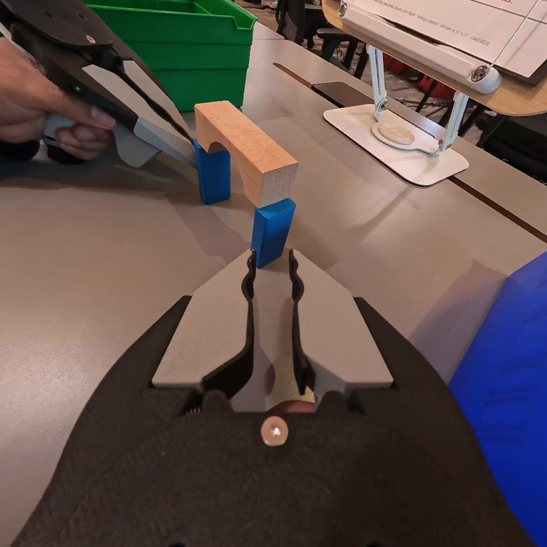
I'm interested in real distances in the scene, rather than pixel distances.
point column 456, row 31 → point column 130, row 108 length	31.5 centimeters
depth offset point column 456, row 31 relative to point column 1, row 412	9.8 centimeters
depth at point column 359, row 372	6.6 centimeters
point column 20, row 248 rearward offset from point column 370, row 338	10.6 centimeters
point column 9, row 305 depth (from camera)	15.9 centimeters
camera range to point column 130, row 108	17.6 centimeters
dist point column 359, row 372 to point column 20, row 248	25.9 centimeters
